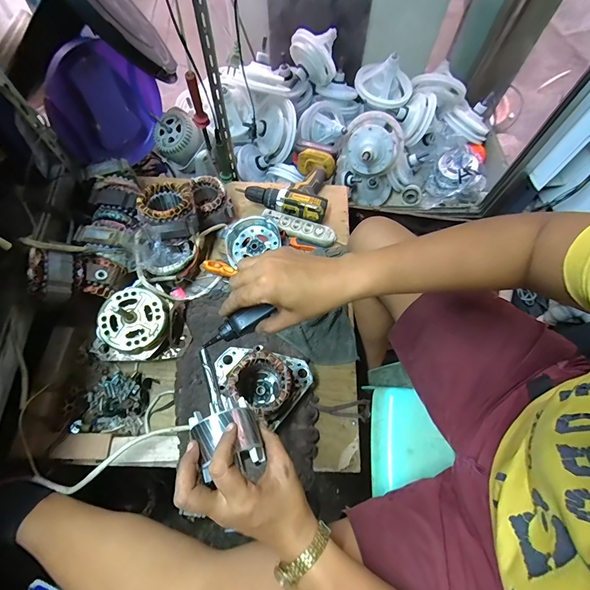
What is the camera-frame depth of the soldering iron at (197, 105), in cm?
65.6
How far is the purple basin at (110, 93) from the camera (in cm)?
77.1
